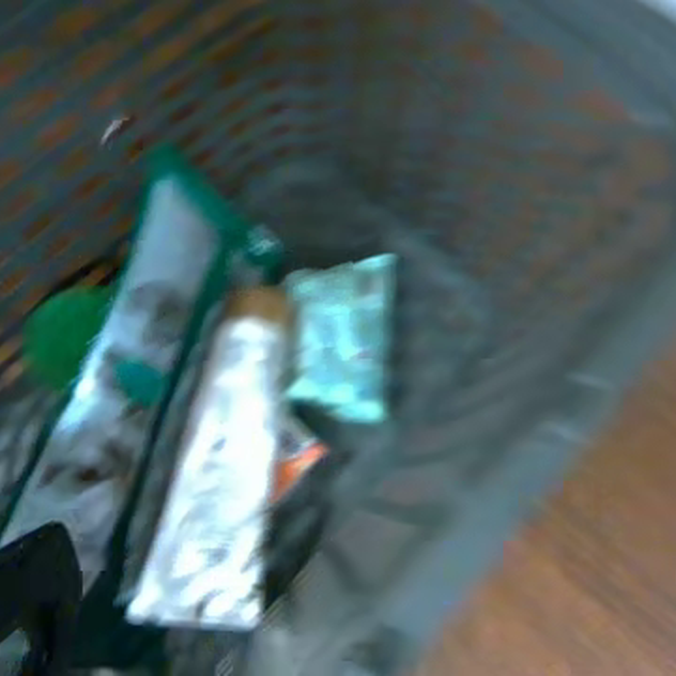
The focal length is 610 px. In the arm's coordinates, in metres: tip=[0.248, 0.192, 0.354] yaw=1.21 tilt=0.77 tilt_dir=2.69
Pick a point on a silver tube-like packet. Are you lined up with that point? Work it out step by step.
Silver tube-like packet: pixel (224, 491)
Spot straight below the gripper: (339, 540)
Gap right in the picture ~ -0.072 m
Gap up in the picture ~ 0.029 m
Picture right, in the arm's axes = (cos(yaw), sin(yaw)) = (cos(1.21), sin(1.21)) = (0.353, 0.936)
Picture up, in the arm's axes = (-sin(yaw), cos(yaw)) = (-0.936, 0.353)
Move = gap right * picture right + gap up * picture up = -0.072 * (0.353, 0.936) + 0.029 * (-0.936, 0.353) = (-0.053, -0.057) m
New position = tip + move = (0.248, 0.192) + (-0.053, -0.057) = (0.195, 0.135) m
Length of the move = sqrt((-0.053)**2 + (-0.057)**2) = 0.078 m
Lined up (within 0.02 m)? 0.078 >= 0.02, so no
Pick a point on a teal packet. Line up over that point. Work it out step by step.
Teal packet: pixel (342, 338)
Spot straight below the gripper: (339, 540)
Gap right in the picture ~ -0.002 m
Gap up in the picture ~ 0.133 m
Picture right, in the arm's axes = (cos(yaw), sin(yaw)) = (cos(1.21), sin(1.21)) = (0.353, 0.936)
Picture up, in the arm's axes = (-sin(yaw), cos(yaw)) = (-0.936, 0.353)
Move = gap right * picture right + gap up * picture up = -0.002 * (0.353, 0.936) + 0.133 * (-0.936, 0.353) = (-0.125, 0.045) m
New position = tip + move = (0.248, 0.192) + (-0.125, 0.045) = (0.123, 0.237) m
Length of the move = sqrt((-0.125)**2 + 0.045**2) = 0.133 m
Lined up before moving (within 0.02 m)? 0.133 >= 0.02, so no
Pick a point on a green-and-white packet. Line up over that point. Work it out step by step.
Green-and-white packet: pixel (149, 303)
Spot straight below the gripper: (339, 540)
Gap right in the picture ~ -0.116 m
Gap up in the picture ~ 0.131 m
Picture right, in the arm's axes = (cos(yaw), sin(yaw)) = (cos(1.21), sin(1.21)) = (0.353, 0.936)
Picture up, in the arm's axes = (-sin(yaw), cos(yaw)) = (-0.936, 0.353)
Move = gap right * picture right + gap up * picture up = -0.116 * (0.353, 0.936) + 0.131 * (-0.936, 0.353) = (-0.164, -0.062) m
New position = tip + move = (0.248, 0.192) + (-0.164, -0.062) = (0.084, 0.130) m
Length of the move = sqrt((-0.164)**2 + (-0.062)**2) = 0.175 m
Lined up before moving (within 0.02 m)? 0.175 >= 0.02, so no
